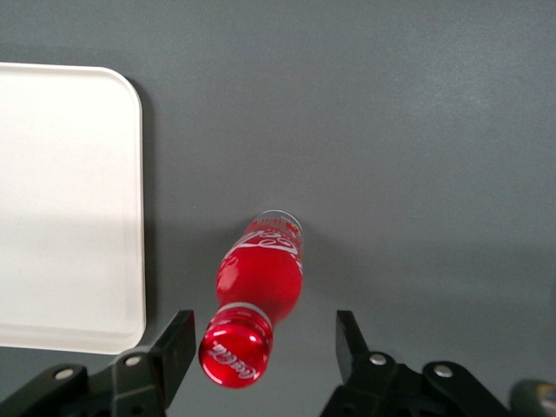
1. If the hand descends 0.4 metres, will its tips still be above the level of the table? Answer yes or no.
No.
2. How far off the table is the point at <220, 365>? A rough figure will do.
About 0.19 metres.
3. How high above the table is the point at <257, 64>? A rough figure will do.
About 0.00 metres.
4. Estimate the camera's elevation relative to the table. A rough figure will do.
About 0.30 metres.
